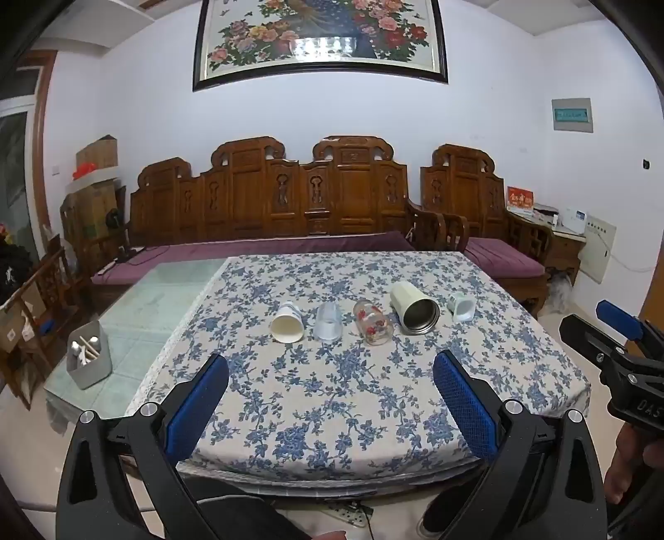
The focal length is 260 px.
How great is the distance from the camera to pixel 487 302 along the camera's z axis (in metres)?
0.656

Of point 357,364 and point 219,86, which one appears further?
point 219,86

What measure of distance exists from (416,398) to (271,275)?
60.6 centimetres

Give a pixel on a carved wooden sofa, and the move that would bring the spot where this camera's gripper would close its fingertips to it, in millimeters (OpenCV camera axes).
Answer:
(270, 200), offset (-401, -571, 1439)

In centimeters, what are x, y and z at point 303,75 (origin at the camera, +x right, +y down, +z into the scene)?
(-18.9, -137.2, 128.0)

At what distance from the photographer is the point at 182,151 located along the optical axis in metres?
1.458

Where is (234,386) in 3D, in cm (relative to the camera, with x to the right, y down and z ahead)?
(-18.0, 19.3, 42.0)

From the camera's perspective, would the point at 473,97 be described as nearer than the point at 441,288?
No

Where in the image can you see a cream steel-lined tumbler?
[415,308]

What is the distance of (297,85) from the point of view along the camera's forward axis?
4.306ft

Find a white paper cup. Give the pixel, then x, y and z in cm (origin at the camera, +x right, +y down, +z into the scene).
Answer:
(287,323), at (-9.2, 8.5, 52.3)

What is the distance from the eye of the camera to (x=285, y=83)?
1301 millimetres

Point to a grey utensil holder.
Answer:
(89, 357)

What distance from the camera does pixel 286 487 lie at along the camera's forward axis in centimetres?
32.7

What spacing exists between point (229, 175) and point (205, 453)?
164.7cm

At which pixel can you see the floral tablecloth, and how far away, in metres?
(332,395), 0.408 metres

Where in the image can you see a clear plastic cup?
(328, 320)

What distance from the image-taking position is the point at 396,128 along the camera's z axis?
1.444 m

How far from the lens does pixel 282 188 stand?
155.4 cm

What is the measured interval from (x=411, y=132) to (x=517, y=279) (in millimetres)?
1151

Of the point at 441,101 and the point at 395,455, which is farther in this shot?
the point at 441,101

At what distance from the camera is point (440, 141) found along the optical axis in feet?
4.820

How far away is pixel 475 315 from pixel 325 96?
61.66 inches
